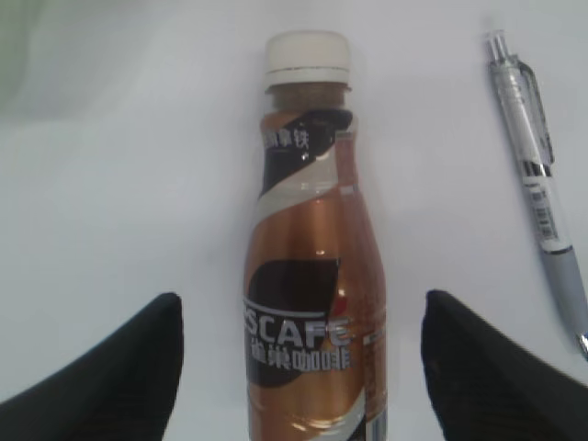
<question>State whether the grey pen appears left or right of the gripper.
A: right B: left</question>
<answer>A</answer>
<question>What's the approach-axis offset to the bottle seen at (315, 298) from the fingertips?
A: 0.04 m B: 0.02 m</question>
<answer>A</answer>
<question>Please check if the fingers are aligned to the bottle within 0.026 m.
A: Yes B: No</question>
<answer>A</answer>
